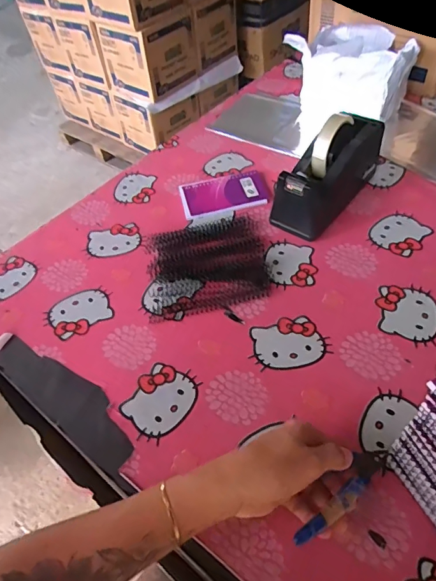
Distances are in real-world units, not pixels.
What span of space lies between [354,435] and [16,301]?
475mm

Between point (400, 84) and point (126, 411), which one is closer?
point (126, 411)

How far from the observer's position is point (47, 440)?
18.53 inches

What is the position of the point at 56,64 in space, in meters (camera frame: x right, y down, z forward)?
(-0.938, -1.312, 2.507)

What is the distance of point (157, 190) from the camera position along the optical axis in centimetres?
74.4

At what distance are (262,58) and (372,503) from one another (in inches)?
103.15

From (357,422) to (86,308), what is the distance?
368 millimetres

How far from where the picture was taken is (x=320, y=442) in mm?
366

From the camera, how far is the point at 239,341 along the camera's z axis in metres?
0.53

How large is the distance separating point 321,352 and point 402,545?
0.664 ft

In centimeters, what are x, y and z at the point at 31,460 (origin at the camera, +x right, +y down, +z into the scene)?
(-56.7, 51.9, 131.4)

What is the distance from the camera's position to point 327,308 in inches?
21.53

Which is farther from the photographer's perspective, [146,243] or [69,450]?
[146,243]

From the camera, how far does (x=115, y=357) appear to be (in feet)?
1.72

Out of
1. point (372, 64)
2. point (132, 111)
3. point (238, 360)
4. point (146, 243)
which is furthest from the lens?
point (132, 111)

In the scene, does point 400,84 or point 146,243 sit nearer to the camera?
point 146,243

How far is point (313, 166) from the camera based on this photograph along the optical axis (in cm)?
61.4

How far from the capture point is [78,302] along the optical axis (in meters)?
0.59

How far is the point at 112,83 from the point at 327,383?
2192 mm

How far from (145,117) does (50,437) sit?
6.500ft

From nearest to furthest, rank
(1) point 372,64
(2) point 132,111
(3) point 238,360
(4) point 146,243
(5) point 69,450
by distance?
(5) point 69,450
(3) point 238,360
(4) point 146,243
(1) point 372,64
(2) point 132,111

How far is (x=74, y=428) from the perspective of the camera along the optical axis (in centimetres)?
46.9

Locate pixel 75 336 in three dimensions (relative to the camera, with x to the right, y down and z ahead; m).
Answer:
(-0.183, 0.059, 0.555)
